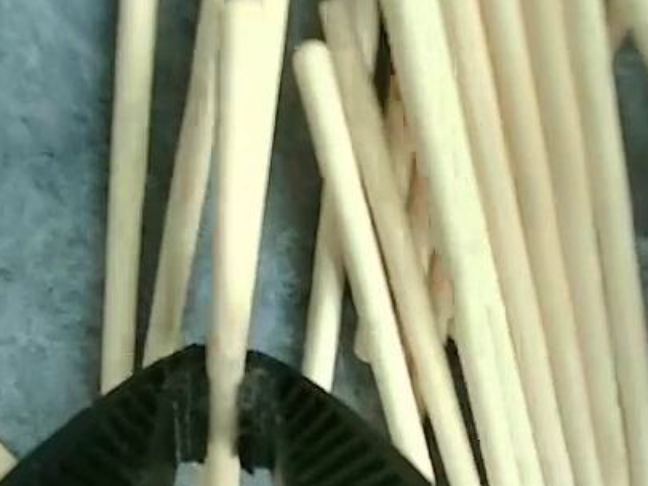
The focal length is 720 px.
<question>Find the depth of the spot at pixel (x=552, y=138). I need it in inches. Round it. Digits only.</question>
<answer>5</answer>
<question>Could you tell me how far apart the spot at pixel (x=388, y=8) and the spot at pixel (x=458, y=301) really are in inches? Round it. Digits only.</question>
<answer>2</answer>
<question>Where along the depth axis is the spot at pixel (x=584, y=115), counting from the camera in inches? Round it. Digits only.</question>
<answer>5</answer>
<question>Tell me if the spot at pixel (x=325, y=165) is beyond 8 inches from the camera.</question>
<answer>No</answer>
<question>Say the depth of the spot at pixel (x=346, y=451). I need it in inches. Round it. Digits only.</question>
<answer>4</answer>
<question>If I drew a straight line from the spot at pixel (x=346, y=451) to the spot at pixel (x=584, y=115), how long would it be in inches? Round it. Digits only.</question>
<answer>3</answer>
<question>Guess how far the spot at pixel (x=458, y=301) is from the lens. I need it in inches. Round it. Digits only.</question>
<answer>5</answer>
